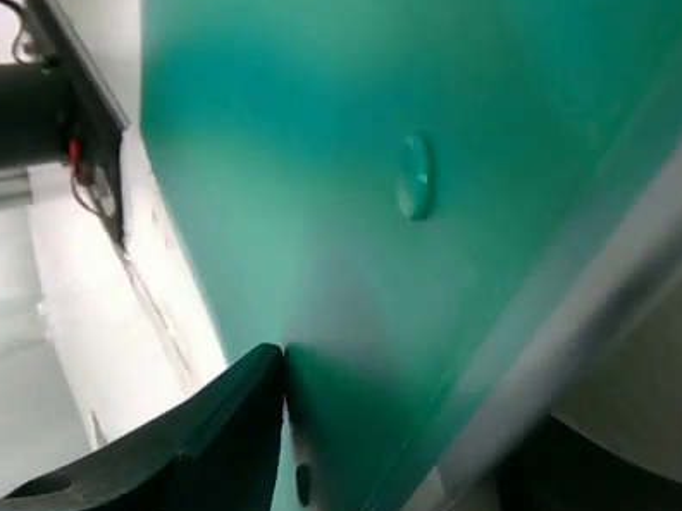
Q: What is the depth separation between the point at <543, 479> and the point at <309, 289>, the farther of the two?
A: 6.8 cm
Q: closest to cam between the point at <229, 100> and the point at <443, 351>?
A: the point at <443, 351>
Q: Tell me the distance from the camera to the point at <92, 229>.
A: 51.6 cm
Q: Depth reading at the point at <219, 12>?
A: 17.5 cm
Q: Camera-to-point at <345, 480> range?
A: 13.1 cm
